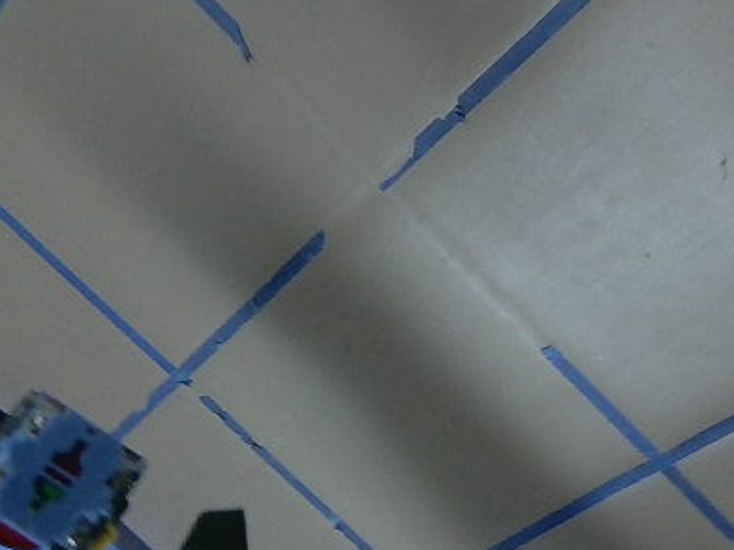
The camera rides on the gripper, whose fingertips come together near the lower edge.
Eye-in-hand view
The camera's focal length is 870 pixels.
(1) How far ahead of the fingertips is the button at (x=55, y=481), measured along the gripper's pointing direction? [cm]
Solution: 7.4 cm
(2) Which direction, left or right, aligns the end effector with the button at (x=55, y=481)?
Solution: left
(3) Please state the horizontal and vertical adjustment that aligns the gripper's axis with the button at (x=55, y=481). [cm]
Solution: left: 11.8 cm, then down: 2.2 cm
